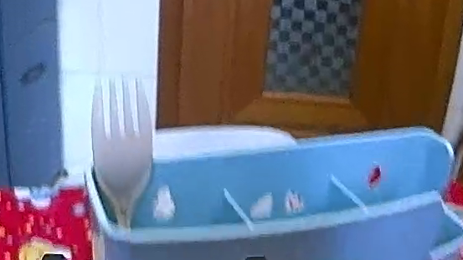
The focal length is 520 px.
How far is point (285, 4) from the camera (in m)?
1.34
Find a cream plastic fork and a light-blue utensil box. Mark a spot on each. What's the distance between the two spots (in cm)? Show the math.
Cream plastic fork: at (120, 134), depth ≈ 21.8 cm
Light-blue utensil box: at (358, 236), depth ≈ 19.3 cm
Difference across the image ≈ 10.4 cm
Depth difference = 21.8 − 19.3 = 2.5 cm
Distance = √(difference across the image² + depth difference²) = √(10.4² + 2.5²) = 10.7 cm
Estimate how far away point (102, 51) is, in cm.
148.4
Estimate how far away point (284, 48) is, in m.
1.39
